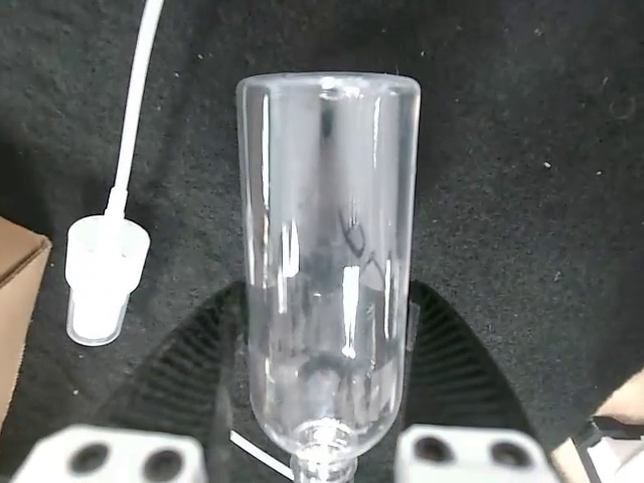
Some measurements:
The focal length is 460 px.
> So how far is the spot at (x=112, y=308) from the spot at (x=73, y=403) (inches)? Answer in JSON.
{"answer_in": 3.0}
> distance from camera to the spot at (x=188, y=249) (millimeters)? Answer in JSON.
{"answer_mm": 155}
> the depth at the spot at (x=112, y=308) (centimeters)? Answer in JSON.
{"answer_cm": 15.4}
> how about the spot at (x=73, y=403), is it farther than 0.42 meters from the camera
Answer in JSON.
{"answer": false}
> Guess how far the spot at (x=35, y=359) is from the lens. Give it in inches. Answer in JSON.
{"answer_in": 7.4}
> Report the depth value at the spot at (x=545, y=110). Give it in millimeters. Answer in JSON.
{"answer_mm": 123}
